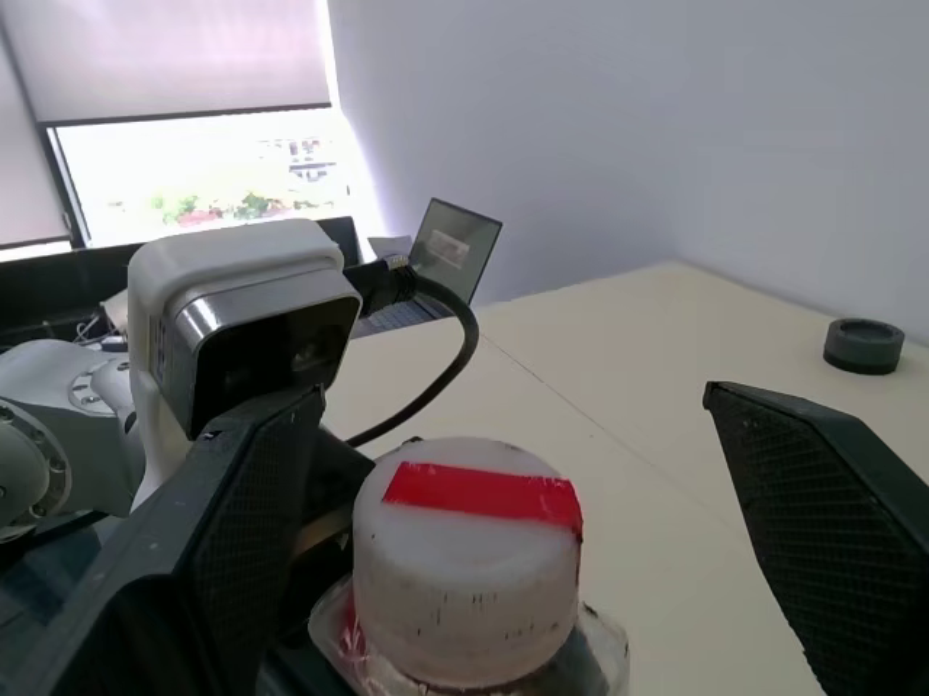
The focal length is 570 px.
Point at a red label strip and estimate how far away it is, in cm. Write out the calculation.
Position in the image: (437, 486)
Edges: (395, 475), (579, 511)
Size in the image = √((579 − 395)² + (511 − 475)²) = 187 px
Actual size ≈ 3.3 cm
Distance = focal length × actual size / size in the image = 570 × 3.3 / 187 = 10.1 cm
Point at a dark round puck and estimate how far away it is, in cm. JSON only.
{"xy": [862, 347], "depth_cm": 50.3}
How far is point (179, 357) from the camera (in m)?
0.116
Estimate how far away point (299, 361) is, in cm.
13.4
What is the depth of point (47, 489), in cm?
21.3
